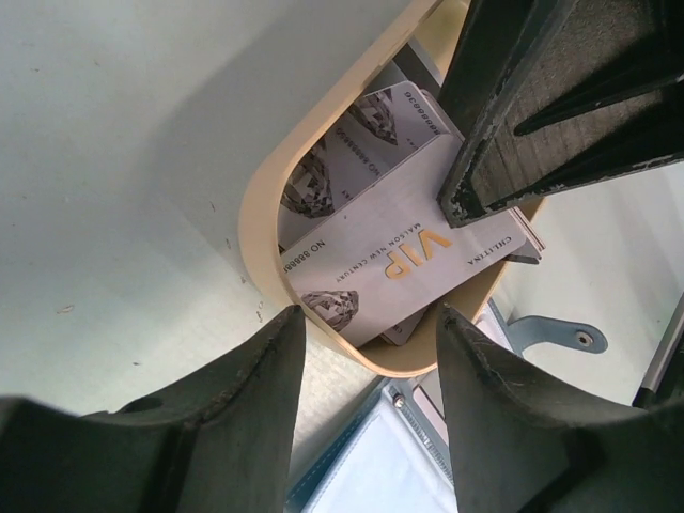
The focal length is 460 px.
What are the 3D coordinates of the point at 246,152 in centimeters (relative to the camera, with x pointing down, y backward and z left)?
(-4.0, -18.1, 3.7)

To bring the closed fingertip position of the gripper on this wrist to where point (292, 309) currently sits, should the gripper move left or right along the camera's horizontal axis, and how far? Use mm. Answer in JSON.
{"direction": "left", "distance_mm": 24}

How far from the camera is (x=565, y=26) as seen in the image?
0.114 m

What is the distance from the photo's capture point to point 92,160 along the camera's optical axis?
156mm

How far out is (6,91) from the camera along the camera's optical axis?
0.144 meters

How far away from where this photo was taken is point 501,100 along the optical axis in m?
0.125

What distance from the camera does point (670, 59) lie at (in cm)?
11.5

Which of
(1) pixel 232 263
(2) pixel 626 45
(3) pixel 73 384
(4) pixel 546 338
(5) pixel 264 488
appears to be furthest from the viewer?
(4) pixel 546 338

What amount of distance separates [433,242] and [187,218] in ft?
0.293

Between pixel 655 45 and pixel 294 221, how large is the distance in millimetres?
121

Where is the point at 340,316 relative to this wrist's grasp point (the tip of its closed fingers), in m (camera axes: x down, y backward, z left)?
(0.005, -0.026, 0.010)

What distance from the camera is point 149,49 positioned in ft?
0.532

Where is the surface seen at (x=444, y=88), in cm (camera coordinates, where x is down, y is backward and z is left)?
(-6.4, -17.1, -3.9)

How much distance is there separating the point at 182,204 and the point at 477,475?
13.4 cm

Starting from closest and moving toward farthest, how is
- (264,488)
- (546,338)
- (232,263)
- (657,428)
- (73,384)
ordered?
(657,428), (264,488), (73,384), (232,263), (546,338)

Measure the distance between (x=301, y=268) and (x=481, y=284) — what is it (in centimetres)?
7.9

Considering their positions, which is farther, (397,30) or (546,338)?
(546,338)

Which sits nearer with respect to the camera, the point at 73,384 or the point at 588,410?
the point at 588,410

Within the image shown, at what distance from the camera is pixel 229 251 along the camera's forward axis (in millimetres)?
180

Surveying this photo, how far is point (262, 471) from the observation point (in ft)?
0.290

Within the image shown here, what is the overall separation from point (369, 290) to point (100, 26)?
0.126m

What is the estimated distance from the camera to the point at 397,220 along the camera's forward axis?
158 mm

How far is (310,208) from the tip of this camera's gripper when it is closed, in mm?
45

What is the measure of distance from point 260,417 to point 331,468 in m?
0.121

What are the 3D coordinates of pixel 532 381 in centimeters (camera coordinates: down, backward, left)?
(2.3, -8.1, -3.5)

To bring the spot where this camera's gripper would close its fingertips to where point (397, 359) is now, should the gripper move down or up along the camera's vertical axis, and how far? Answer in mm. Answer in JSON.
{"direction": "down", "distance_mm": 22}

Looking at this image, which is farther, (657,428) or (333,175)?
(333,175)
